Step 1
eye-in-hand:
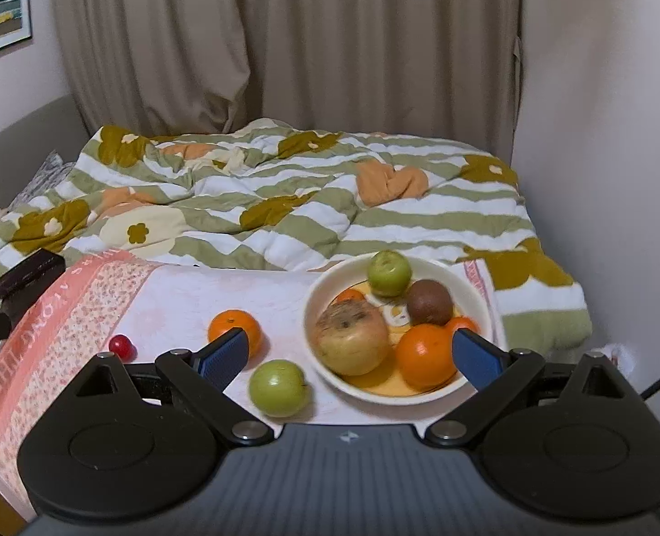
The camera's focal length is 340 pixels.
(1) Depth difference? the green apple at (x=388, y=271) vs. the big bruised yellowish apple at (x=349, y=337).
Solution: 0.084m
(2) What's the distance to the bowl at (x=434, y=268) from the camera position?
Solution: 0.393m
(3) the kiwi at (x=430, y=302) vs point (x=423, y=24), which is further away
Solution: point (x=423, y=24)
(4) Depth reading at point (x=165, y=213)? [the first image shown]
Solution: 0.854m
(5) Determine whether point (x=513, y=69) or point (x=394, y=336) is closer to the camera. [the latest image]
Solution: point (x=394, y=336)
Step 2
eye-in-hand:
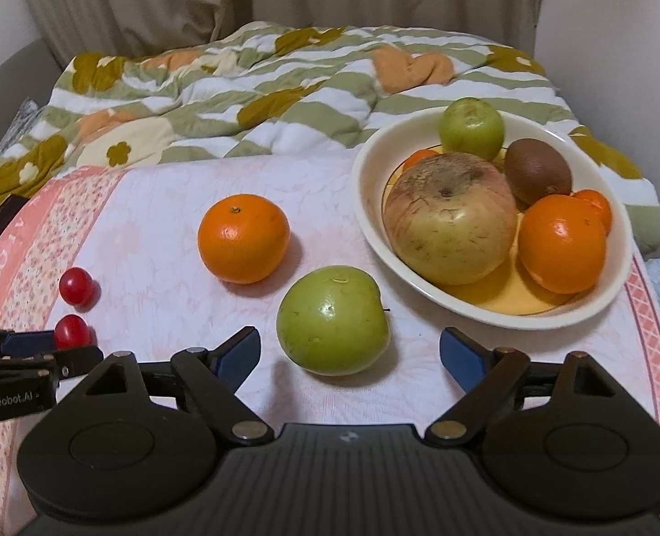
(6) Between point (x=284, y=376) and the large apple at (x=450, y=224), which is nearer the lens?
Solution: the large apple at (x=450, y=224)
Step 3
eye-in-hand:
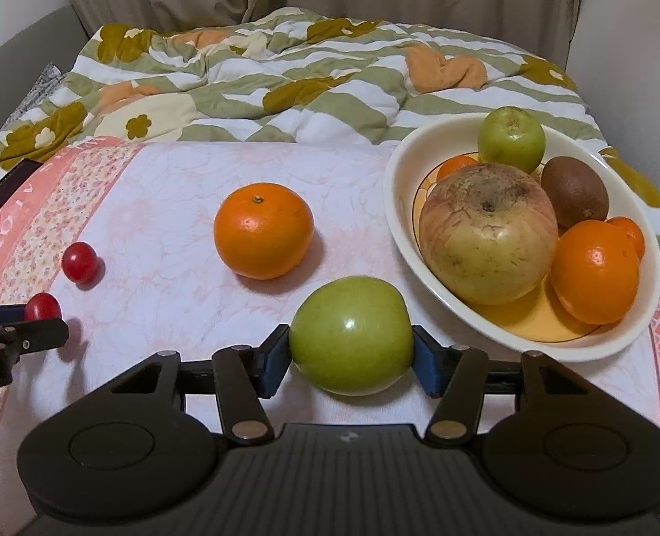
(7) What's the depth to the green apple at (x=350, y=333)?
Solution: 0.117m
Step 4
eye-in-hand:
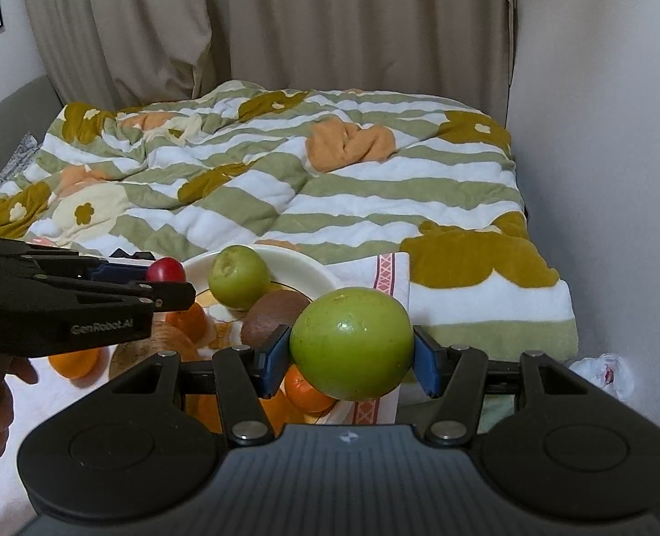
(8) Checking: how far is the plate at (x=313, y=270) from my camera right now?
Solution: 0.271m
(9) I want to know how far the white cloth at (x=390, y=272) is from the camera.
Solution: 0.314m
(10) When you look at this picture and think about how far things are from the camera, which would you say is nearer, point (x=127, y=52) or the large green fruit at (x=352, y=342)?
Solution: the large green fruit at (x=352, y=342)
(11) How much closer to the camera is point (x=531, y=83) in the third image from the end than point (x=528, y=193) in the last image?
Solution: 0.257m
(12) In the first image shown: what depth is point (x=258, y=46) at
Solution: 1.151m
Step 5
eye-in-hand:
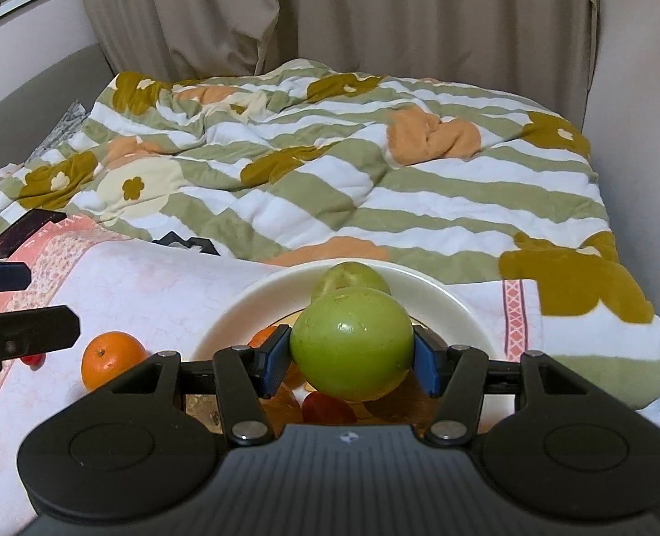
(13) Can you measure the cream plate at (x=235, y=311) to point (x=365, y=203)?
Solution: 0.444m
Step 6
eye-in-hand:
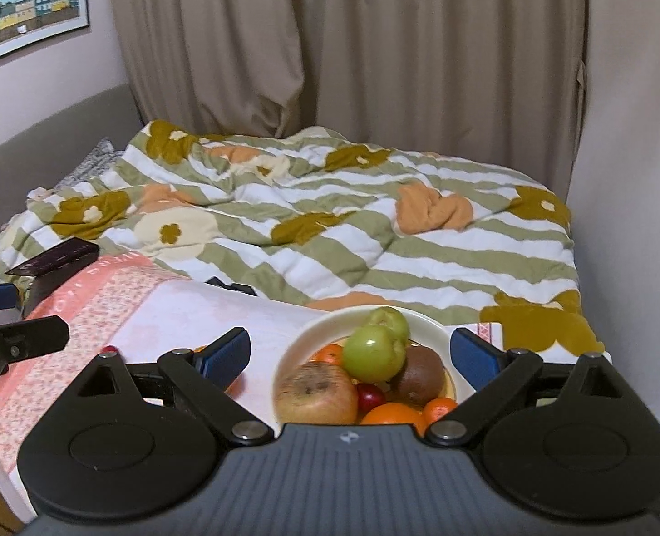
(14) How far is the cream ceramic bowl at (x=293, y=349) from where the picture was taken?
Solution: 0.341m
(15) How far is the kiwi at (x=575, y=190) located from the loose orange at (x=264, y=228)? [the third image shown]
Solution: 0.194m
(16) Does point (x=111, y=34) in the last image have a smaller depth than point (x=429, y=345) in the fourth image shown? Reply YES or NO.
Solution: NO
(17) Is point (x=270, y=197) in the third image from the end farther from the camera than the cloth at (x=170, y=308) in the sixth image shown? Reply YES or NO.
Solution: YES
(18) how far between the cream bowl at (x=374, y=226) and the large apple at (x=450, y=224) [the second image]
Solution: 0.051m
